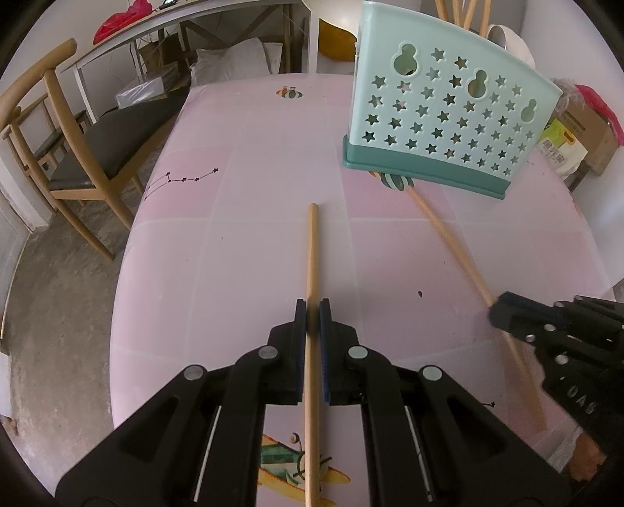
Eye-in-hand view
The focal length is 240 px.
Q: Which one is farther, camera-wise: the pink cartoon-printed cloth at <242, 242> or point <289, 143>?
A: point <289, 143>
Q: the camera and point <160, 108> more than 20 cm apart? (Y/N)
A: Y
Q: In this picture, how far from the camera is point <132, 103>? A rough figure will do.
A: about 77 cm
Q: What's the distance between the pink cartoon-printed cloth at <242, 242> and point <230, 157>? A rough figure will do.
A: about 10 cm
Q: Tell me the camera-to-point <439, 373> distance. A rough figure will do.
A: about 6 cm
